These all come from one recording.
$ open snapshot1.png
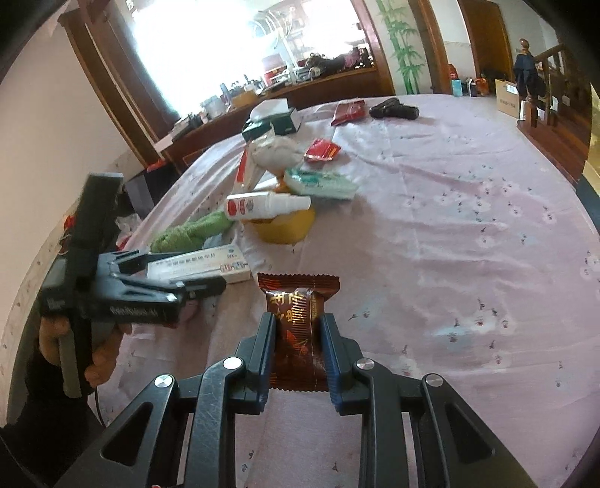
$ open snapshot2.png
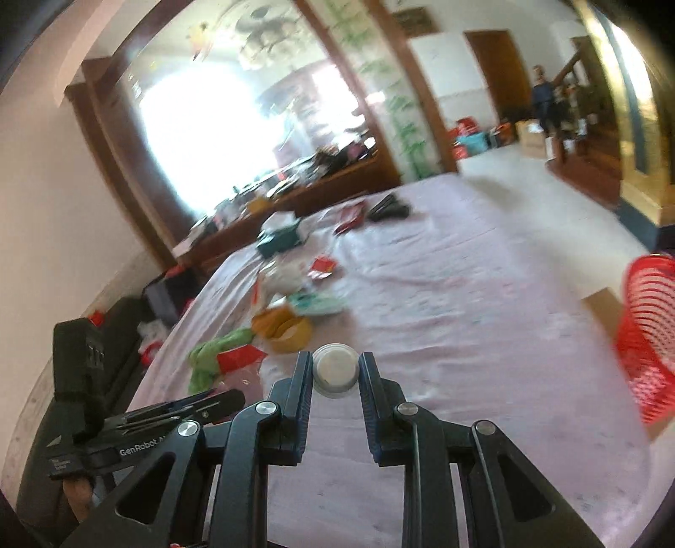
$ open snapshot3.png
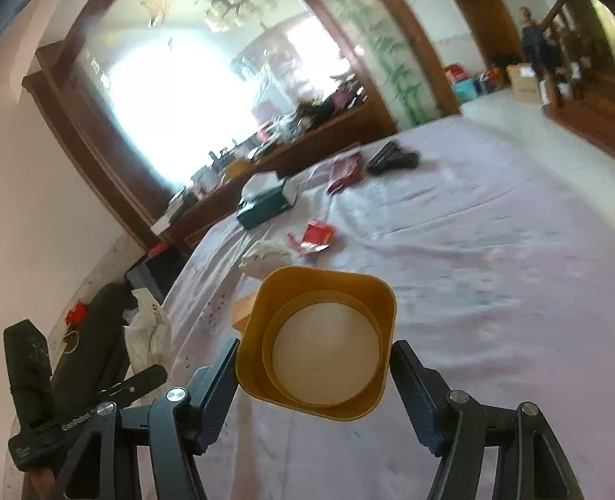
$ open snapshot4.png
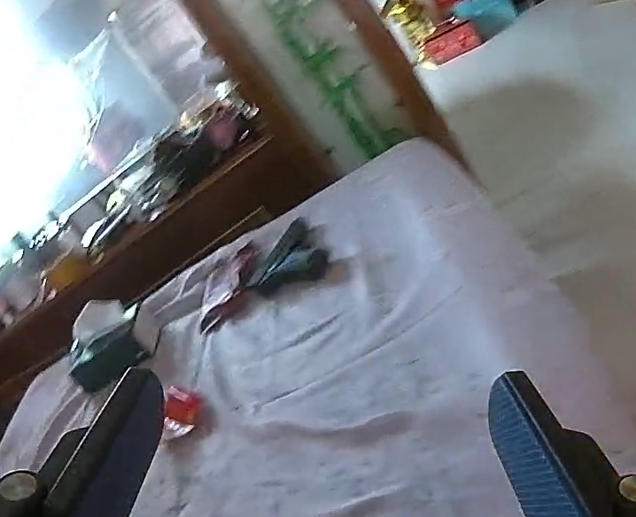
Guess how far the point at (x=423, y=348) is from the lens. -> About 45.4 centimetres.
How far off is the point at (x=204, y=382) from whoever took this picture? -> About 62.9 centimetres.
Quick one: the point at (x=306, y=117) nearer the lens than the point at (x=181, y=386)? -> Nope.
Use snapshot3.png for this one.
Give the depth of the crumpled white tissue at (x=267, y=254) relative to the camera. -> About 32.5 centimetres.
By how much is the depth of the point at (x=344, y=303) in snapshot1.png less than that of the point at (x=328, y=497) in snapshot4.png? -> 20.0 centimetres.
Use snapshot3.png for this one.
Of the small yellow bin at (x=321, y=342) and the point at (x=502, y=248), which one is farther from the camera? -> The point at (x=502, y=248).
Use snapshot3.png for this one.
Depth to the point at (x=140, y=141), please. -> About 131.1 centimetres.
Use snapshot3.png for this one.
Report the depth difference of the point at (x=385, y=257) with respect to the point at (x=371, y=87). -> About -43.3 centimetres.
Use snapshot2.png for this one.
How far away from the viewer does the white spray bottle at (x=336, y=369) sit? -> About 10.9 centimetres.
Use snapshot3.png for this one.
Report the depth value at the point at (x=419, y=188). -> About 38.2 centimetres.
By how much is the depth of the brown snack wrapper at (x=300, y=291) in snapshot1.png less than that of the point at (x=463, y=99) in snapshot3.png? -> 271.5 centimetres.
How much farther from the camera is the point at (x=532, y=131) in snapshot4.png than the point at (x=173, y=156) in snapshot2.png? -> 100.4 centimetres.
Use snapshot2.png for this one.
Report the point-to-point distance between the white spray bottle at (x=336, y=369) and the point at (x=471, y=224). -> About 43.9 centimetres.
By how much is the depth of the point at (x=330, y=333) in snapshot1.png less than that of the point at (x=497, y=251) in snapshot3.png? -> 12.1 centimetres.
